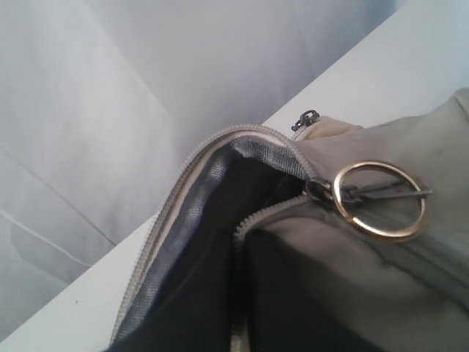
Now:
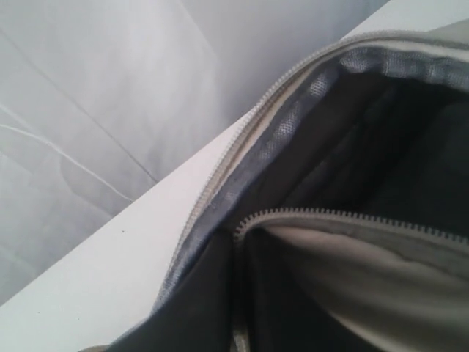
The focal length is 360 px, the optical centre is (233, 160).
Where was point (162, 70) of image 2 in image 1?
[117, 135]
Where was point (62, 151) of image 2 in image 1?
[14, 219]
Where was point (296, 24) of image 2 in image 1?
[243, 89]
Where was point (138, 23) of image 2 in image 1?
[92, 94]
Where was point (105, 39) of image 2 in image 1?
[60, 110]
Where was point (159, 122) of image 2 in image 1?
[115, 184]
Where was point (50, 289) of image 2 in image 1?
out of view
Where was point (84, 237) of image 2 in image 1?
[36, 307]
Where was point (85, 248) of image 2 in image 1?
[36, 321]
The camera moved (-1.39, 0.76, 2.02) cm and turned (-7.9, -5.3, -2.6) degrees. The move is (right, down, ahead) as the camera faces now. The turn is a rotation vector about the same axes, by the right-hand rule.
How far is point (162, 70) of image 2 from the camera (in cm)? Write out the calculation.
Same point in image 1: (117, 135)
Lens distortion: small
Without the rotation = (117, 135) rotated by (7.9, 5.3, 2.6) degrees = (153, 81)
Parallax in y = 81 − 70 = 11 px
Pixels from centre = 81 − 160 = -79 px
Depth = (focal length × move down − pixels from centre × move ahead) ÷ parallax = (360 × 0.76 − (-79) × 2.02) ÷ 11 = (273.6 − (-159.58)) ÷ 11 = 433.18 ÷ 11 = 39.4 cm
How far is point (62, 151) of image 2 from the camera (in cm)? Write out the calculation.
Same point in image 1: (14, 219)
Lens distortion: small
Without the rotation = (14, 219) rotated by (7.9, 5.3, 2.6) degrees = (58, 159)
Parallax in y = 159 − 151 = 8 px, too small to triangulate
Depth by eye ≈ 40.9 cm
